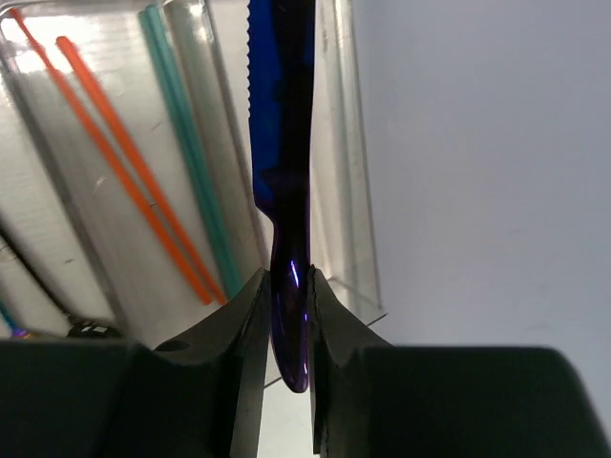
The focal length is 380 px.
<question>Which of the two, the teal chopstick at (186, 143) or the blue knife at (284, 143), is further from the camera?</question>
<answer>teal chopstick</answer>
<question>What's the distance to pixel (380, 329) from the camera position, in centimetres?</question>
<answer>41.0</answer>
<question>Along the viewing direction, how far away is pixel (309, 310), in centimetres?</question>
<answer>10.4</answer>
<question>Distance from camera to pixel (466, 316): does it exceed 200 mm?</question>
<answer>Yes</answer>
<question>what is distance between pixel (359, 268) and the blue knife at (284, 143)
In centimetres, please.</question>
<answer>24.8</answer>
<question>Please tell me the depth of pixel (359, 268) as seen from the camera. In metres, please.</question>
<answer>0.345</answer>
